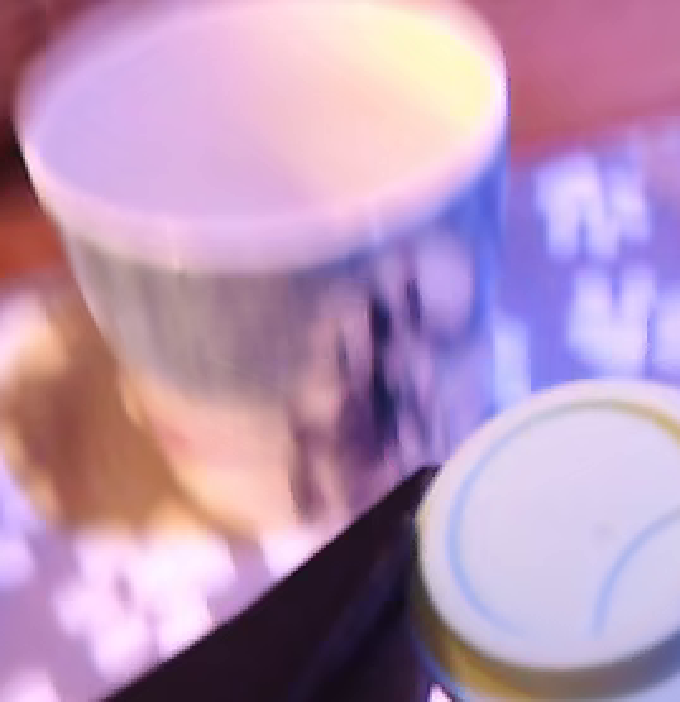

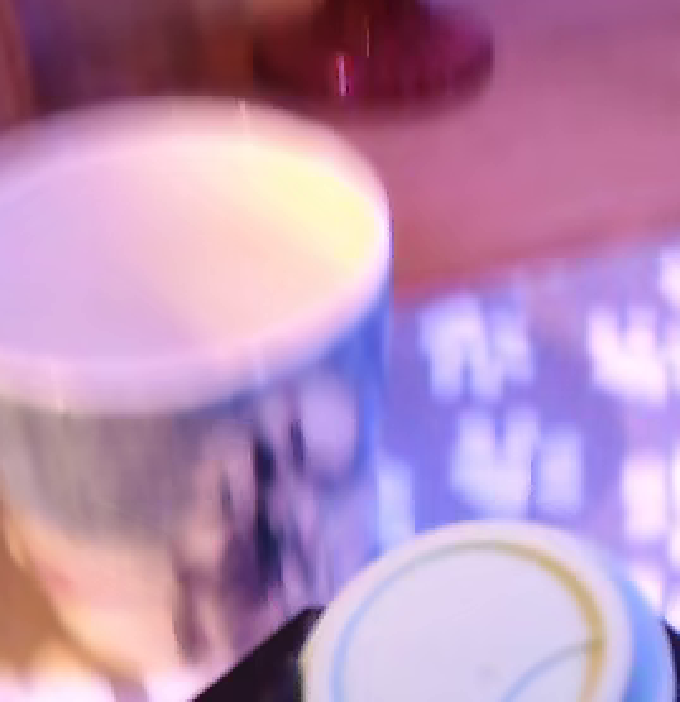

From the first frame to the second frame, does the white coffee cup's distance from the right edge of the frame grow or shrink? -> Grow.
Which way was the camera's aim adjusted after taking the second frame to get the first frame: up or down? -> Down.
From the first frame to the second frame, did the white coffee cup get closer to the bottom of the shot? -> Yes.
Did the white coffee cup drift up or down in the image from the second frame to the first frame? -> Up.
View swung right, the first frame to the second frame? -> Yes.
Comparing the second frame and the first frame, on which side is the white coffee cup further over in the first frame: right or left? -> Right.
